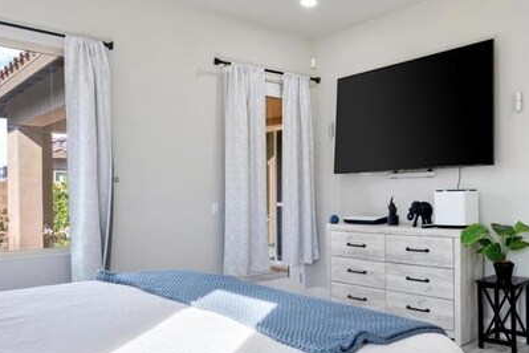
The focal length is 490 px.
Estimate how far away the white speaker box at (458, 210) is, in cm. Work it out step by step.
Edge pixels: (432, 207), (479, 207)
True size ≈ 35.5 cm
Apparent size = 479 - 432 = 47 px
Depth = focal length * true size / apparent size = 490 * 35.5 / 47 = 370.1 cm
